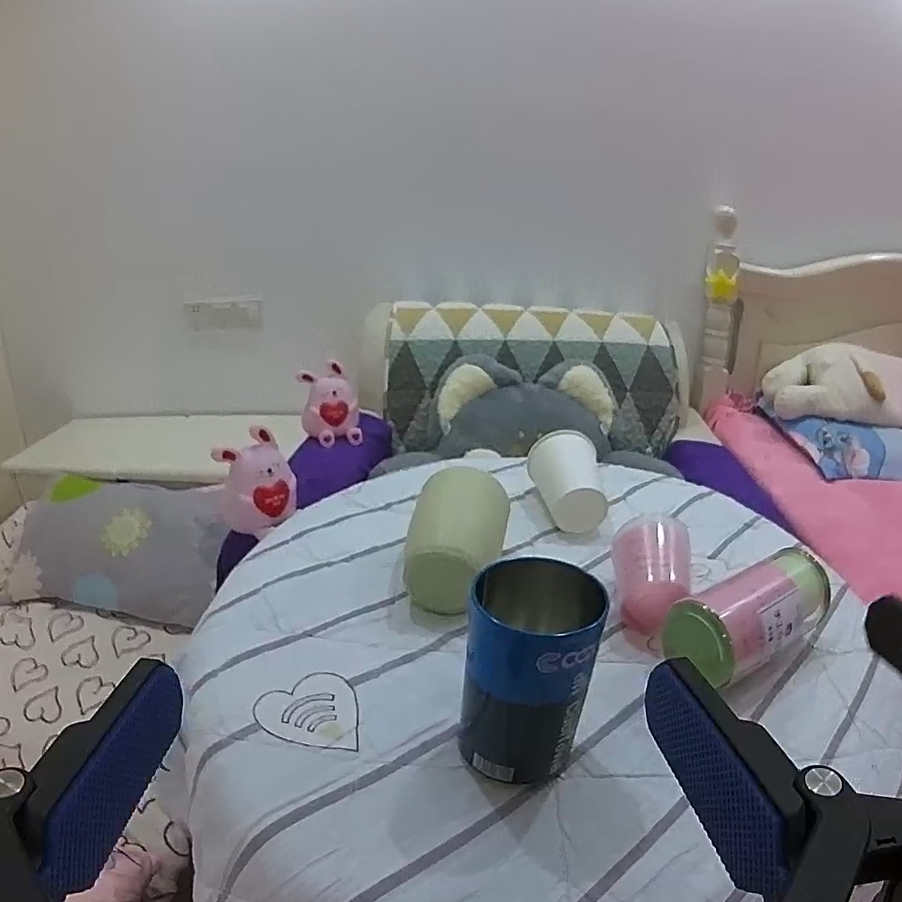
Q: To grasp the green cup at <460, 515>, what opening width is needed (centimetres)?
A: 7.0 cm
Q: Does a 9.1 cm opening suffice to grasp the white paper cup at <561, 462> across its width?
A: yes
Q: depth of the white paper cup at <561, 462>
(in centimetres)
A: 51.6 cm
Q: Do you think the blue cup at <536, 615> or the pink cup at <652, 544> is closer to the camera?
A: the blue cup
